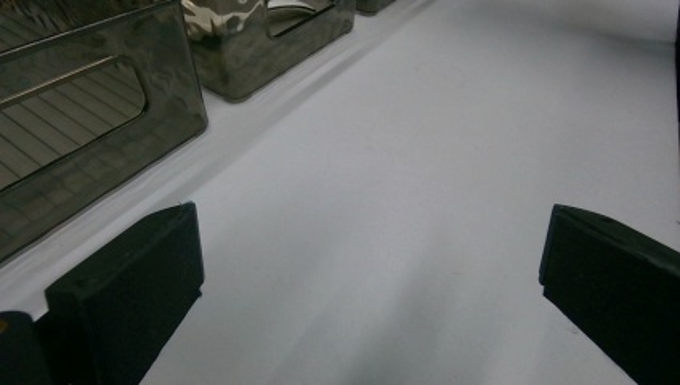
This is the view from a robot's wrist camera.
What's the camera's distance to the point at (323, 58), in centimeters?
28.0 centimeters
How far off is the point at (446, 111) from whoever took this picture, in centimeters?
24.7 centimeters
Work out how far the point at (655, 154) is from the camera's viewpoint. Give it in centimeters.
23.3 centimeters
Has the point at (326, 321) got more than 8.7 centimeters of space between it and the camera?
Yes
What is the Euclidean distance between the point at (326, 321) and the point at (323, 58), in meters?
0.211 meters
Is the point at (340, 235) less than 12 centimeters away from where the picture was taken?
No
